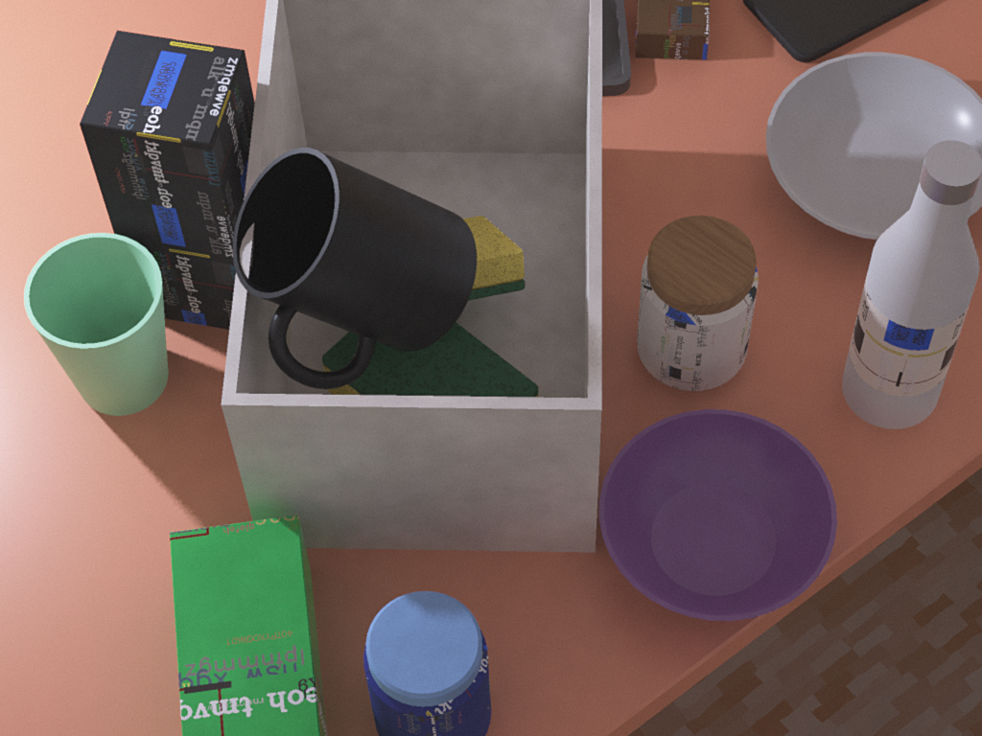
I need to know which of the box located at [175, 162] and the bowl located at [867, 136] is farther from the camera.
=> bowl
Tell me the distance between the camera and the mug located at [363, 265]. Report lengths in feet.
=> 3.6
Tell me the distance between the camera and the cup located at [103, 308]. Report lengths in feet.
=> 4.2
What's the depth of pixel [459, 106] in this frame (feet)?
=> 4.4
